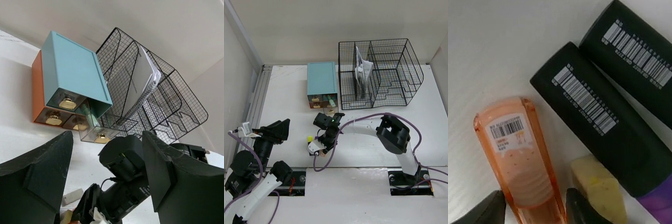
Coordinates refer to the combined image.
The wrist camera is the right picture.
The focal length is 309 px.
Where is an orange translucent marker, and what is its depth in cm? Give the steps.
Position in the image: (521, 162)
Endpoints: (502, 189), (554, 173)
Span in the image = √((554 - 502)² + (189 - 173)²) = 54 px
Real span ≈ 2.4 cm
Depth = focal length · real span / span in the image = 309 · 2.4 / 54 = 13.7 cm
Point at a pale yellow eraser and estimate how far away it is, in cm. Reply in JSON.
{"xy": [598, 190], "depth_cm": 12.0}
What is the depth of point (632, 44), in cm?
12.1
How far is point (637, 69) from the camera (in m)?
0.124
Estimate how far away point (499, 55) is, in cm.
13.0
